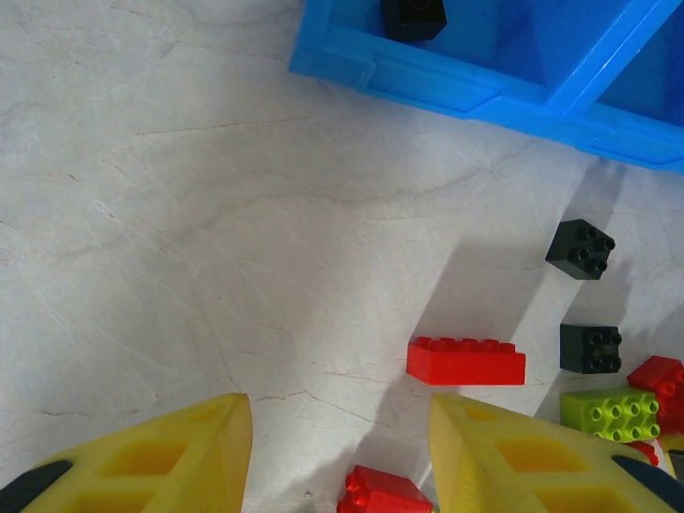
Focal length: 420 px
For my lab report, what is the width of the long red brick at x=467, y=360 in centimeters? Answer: 2.8
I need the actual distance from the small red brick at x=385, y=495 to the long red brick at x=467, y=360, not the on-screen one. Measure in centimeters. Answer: 8.6
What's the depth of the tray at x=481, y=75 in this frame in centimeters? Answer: 22.6
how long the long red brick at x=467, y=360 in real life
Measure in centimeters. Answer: 7.0
